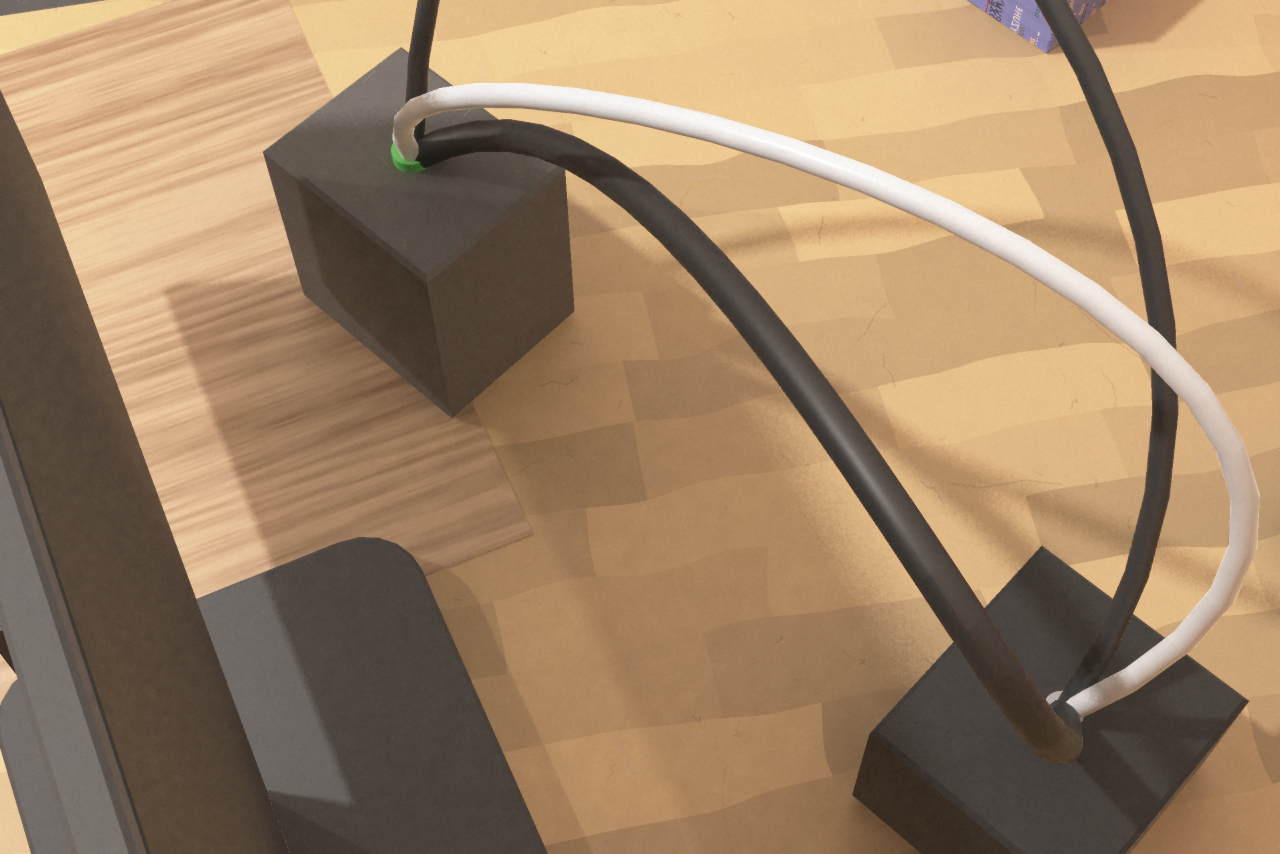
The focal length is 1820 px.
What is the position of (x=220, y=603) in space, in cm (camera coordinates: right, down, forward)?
(-16.3, 6.9, 70.6)

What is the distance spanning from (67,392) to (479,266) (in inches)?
11.45

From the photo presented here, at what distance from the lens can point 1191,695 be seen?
0.624m

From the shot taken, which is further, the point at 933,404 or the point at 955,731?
the point at 933,404

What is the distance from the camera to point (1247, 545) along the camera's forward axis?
51.7 centimetres

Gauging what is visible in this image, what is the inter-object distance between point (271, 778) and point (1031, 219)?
408mm

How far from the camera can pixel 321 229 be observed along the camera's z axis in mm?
717

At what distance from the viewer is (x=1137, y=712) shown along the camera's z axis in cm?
62.1

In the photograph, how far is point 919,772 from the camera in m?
0.612

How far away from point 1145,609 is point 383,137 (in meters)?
0.351

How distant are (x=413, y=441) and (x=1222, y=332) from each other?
0.348m

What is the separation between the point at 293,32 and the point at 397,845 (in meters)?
0.410

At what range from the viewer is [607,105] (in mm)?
538

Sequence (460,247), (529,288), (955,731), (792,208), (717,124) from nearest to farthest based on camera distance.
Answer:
(717,124)
(955,731)
(460,247)
(529,288)
(792,208)

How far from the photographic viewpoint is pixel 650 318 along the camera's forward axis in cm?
78.5

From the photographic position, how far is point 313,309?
31.03 inches

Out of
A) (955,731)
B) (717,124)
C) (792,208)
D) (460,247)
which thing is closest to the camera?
(717,124)

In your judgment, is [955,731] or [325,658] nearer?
[955,731]

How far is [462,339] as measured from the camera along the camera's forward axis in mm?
722

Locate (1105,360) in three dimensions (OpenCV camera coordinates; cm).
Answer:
(19.8, -2.8, 77.3)

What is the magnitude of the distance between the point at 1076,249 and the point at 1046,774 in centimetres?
28.0

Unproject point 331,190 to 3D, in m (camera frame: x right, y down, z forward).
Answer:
(-0.118, -0.090, 0.694)

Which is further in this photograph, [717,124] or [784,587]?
[784,587]
